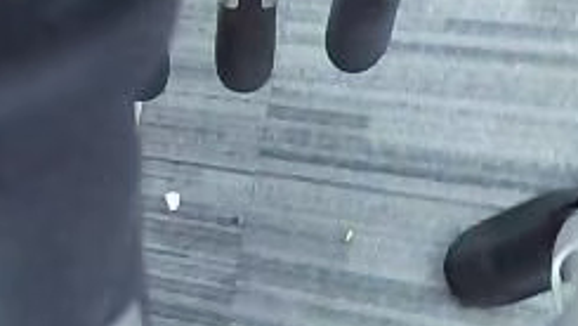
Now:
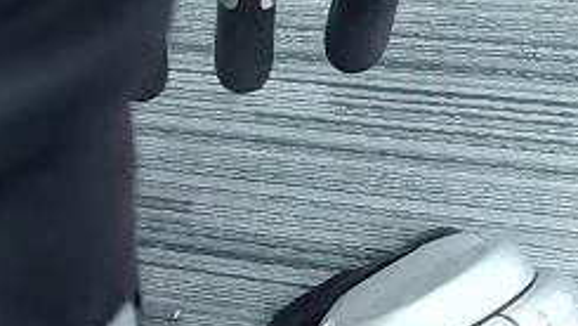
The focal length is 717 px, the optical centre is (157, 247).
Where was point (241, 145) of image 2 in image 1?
[428, 55]
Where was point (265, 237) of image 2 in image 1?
[451, 155]
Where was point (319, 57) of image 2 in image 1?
out of view
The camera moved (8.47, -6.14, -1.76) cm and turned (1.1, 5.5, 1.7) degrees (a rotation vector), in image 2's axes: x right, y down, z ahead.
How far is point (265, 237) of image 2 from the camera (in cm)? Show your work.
Match in image 1: (451, 155)
Lens distortion: small
With the camera's turn undone = (451, 155) rotated by (-1.1, -5.5, -1.7) degrees = (370, 164)
Shift in x = 370 − 265 = 105 px
Pixels from centre = 370 − 157 = 213 px
Depth = (focal length × move right − pixels from centre × move ahead) / shift = (717 × 8.47 − 213 × (-1.76)) / 105 = (6072.99 − (-374.88)) / 105 = 6447.87 / 105 = 61.4 cm
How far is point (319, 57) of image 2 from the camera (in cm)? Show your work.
Match in image 1: out of view, so can't triangulate
Depth ≈ 62.0 cm
